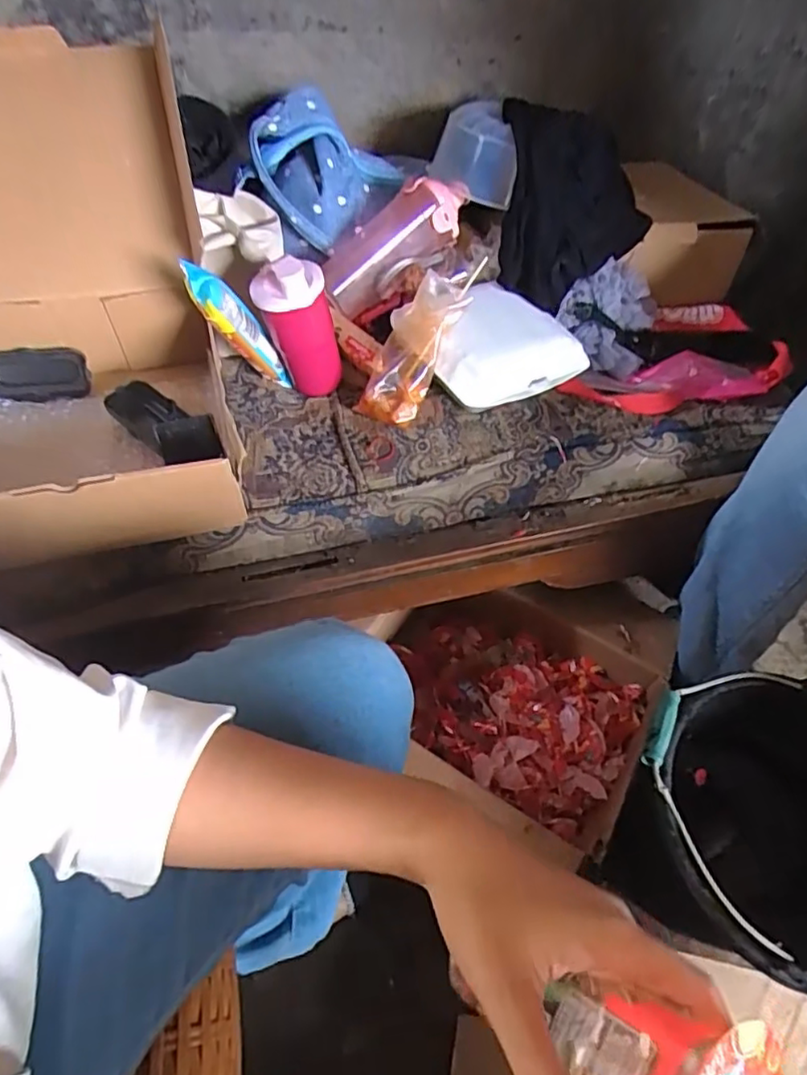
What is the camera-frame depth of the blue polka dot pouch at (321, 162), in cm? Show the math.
Edges: (259, 114), (357, 222)
Actual size across the view ≈ 18.6 cm
Size in the image = √((357 − 259)² + (222 − 114)²) = 146 px
Focal length ≈ 610 px
Distance from the camera = focal length × actual size ÷ size in the image = 610 × 18.6 ÷ 146 = 77.7 cm
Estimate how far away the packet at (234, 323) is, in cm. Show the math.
Edges: (180, 260), (292, 388)
Actual size across the view ≈ 18.0 cm
Size in the image = √((292 − 180)² + (388 − 260)²) = 170 px
Distance from the camera = focal length × actual size ÷ size in the image = 610 × 18.0 ÷ 170 = 64.6 cm
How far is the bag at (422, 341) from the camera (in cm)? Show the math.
Edges: (483, 258), (406, 424)
Actual size across the view ≈ 20.4 cm
Size in the image = √((483 − 406)² + (424 − 258)²) = 183 px
Distance from the camera = focal length × actual size ÷ size in the image = 610 × 20.4 ÷ 183 = 68.0 cm
